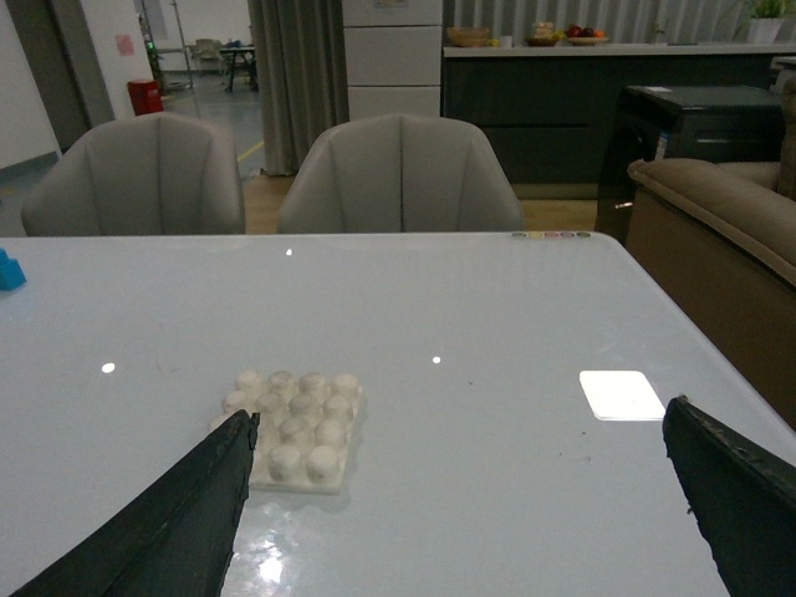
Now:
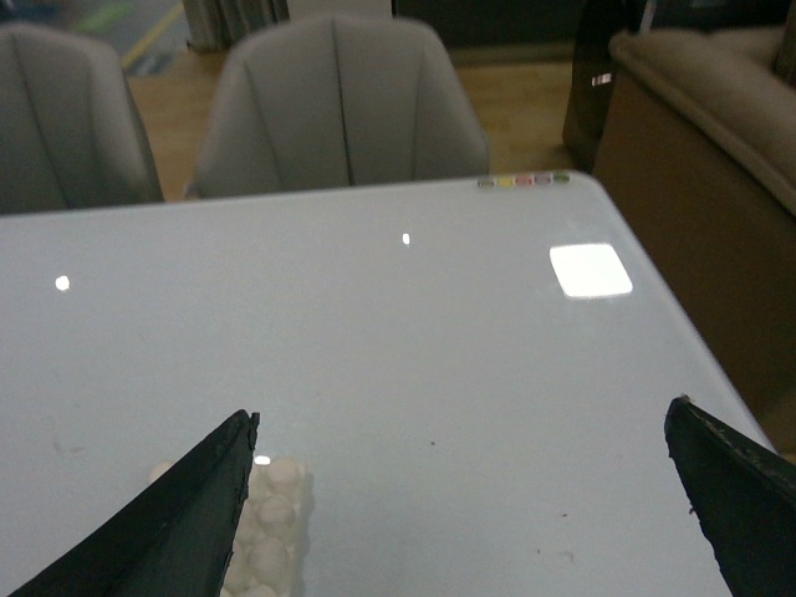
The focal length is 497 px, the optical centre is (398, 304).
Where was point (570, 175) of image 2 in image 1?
[591, 233]
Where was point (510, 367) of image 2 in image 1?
[537, 343]
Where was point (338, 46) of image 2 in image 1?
[403, 134]
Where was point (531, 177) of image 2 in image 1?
[558, 233]
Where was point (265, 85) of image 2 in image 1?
[343, 158]
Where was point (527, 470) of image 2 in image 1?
[552, 405]
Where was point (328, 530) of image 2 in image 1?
[379, 430]
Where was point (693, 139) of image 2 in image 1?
[705, 238]
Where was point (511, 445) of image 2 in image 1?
[538, 390]
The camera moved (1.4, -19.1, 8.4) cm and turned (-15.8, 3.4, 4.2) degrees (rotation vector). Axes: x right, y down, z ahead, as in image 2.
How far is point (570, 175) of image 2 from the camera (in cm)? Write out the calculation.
In image 1: (591, 233)
Lens distortion: small
Corrected for the turn = (591, 233) rotated by (15.8, -3.4, -4.2) degrees = (561, 72)
Parallax in y = 72 - 175 = -103 px
Pixels from centre = 72 - 304 = -232 px
Depth = (focal length * move down - pixels from centre * move ahead) / parallax = (497 * (-19.1) - (-232) * 8.4) / (-103) = (-9492.7 - (-1948.8)) / (-103) = -7543.9 / (-103) = 73.2 cm
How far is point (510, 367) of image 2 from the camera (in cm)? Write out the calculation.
In image 1: (537, 343)
Lens distortion: small
Corrected for the turn = (537, 343) rotated by (15.8, -3.4, -4.2) degrees = (505, 196)
Parallax in y = 196 - 367 = -171 px
Pixels from centre = 196 - 304 = -108 px
Depth = (focal length * move down - pixels from centre * move ahead) / parallax = (497 * (-19.1) - (-108) * 8.4) / (-171) = (-9492.7 - (-907.2)) / (-171) = -8585.5 / (-171) = 50.2 cm
